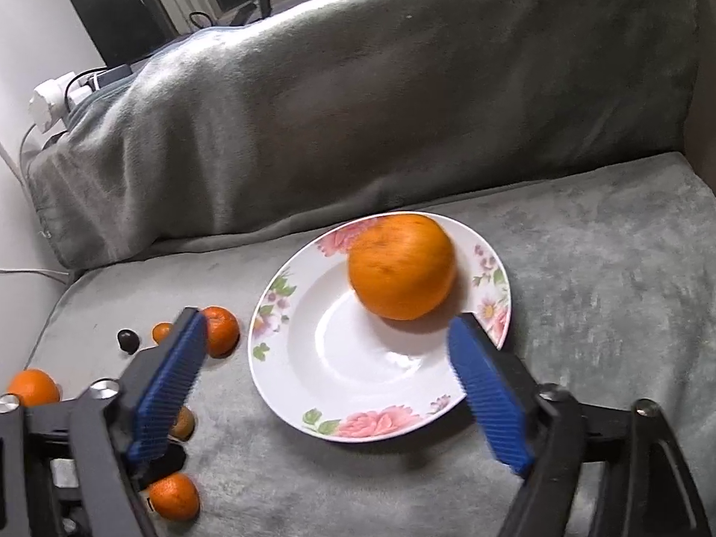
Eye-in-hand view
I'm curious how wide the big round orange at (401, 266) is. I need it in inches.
Approx. 2.8 inches.
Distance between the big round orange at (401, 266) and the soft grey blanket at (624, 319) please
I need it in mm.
Approx. 155 millimeters.
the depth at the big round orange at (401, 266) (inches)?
Approx. 8.4 inches.
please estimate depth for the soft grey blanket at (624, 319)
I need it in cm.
Approx. 17.1 centimeters.
